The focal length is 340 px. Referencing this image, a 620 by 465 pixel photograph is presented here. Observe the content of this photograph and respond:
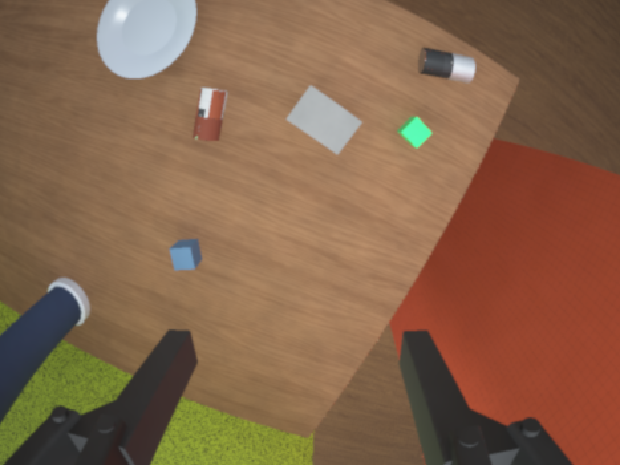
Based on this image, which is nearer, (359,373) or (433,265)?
(433,265)

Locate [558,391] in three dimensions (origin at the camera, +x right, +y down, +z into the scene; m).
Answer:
(0.410, 0.252, 0.414)

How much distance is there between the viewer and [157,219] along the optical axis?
448mm

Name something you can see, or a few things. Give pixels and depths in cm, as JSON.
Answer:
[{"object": "block", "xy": [324, 120], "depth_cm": 35.8}, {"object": "plate", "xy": [146, 24], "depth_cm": 35.1}, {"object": "battery", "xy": [210, 114], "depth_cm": 36.7}]

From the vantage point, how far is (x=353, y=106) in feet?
1.276

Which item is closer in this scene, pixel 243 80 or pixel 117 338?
pixel 243 80

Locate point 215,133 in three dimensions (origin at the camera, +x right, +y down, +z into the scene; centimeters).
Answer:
(-11.0, -11.7, 38.1)

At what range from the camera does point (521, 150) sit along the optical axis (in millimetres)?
789

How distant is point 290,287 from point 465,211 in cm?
73.5

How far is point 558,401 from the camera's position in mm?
403

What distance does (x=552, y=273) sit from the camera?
0.544 m

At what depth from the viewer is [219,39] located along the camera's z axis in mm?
364

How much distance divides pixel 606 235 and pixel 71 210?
2.912 feet

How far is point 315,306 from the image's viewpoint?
48.5cm

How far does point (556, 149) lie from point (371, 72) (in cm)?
110.7

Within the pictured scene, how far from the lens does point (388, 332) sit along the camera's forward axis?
1.349 metres

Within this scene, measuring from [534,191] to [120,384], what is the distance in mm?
977

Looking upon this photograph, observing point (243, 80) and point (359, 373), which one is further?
point (359, 373)
